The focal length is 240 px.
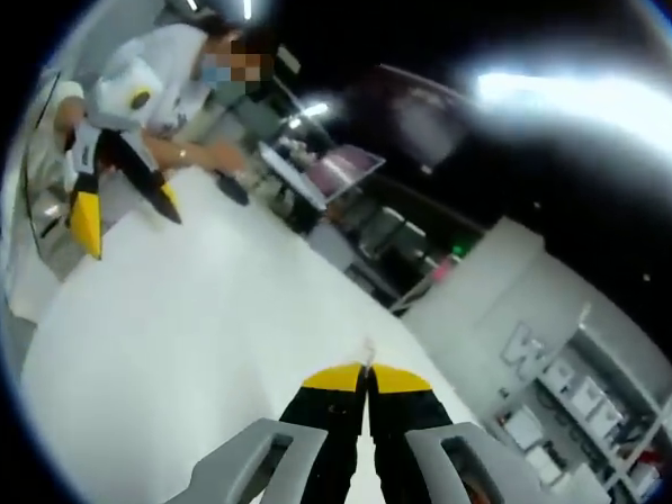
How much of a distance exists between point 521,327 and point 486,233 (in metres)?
1.300

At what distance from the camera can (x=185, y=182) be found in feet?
1.157

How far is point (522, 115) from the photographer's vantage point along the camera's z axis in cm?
143.5

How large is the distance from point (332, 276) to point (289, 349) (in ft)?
1.680

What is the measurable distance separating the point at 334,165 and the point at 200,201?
0.577 meters

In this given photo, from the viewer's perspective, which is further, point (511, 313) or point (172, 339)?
point (511, 313)

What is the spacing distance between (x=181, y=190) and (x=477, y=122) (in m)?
0.801

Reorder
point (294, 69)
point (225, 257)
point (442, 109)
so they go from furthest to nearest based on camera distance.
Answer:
point (294, 69) → point (442, 109) → point (225, 257)

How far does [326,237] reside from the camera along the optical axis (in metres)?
2.740

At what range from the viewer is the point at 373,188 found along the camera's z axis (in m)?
4.402

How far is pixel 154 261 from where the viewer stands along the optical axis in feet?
0.608

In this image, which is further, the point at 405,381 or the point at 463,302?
the point at 463,302

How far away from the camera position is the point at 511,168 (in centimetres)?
209.0

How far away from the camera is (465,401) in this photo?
1872 millimetres

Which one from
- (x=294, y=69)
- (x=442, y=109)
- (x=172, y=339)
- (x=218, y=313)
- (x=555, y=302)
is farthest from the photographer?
(x=294, y=69)

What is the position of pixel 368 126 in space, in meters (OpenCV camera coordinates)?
(0.107, -0.442, 0.754)

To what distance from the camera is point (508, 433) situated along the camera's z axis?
1190 mm

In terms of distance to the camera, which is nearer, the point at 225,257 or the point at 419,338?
the point at 225,257

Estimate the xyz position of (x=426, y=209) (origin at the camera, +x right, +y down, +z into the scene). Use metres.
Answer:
(1.430, -0.681, 3.595)

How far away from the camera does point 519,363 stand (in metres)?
1.738

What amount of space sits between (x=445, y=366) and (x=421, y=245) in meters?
1.778

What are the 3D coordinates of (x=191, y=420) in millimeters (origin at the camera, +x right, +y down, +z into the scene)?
(-98, 109, 106)

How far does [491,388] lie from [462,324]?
32.41 inches
